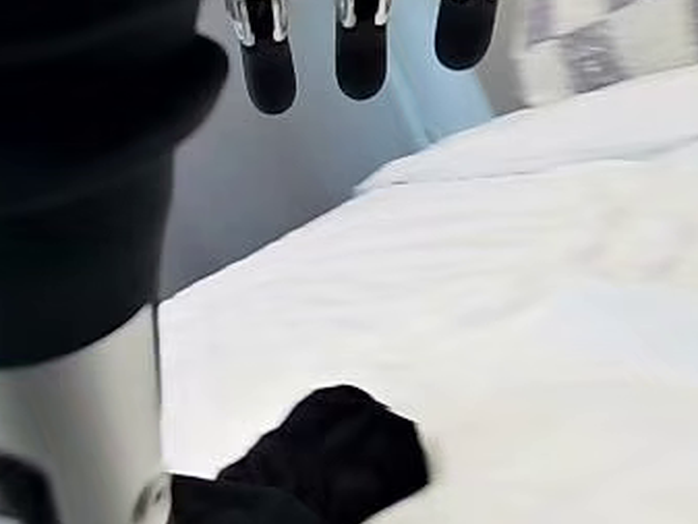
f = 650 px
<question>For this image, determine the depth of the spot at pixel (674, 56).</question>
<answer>It's about 832 mm away.</answer>
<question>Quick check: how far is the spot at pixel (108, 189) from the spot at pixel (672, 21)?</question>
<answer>Best guess: 910 mm.</answer>
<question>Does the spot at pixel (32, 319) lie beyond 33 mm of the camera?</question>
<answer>Yes.</answer>
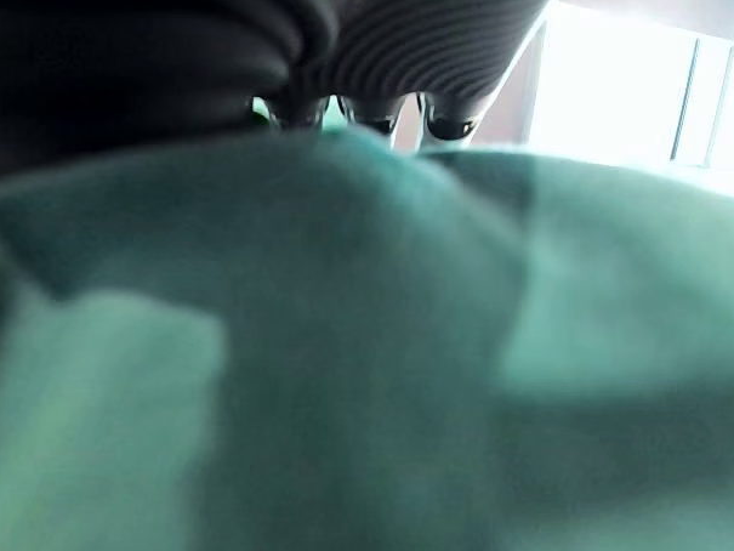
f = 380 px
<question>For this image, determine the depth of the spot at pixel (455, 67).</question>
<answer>It's about 76 mm away.</answer>
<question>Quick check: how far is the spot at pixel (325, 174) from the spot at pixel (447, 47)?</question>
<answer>Best guess: 34 mm.</answer>
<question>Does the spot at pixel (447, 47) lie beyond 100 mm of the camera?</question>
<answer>No.</answer>
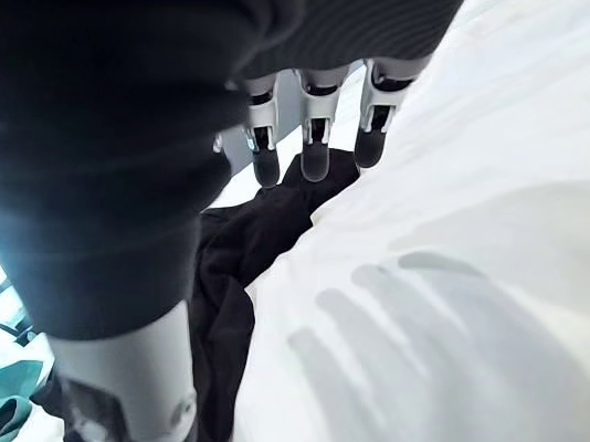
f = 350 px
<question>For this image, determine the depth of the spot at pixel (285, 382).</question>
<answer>It's about 201 mm away.</answer>
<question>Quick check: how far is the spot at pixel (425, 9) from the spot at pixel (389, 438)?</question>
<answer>Best guess: 154 mm.</answer>
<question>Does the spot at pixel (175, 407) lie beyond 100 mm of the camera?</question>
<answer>No.</answer>
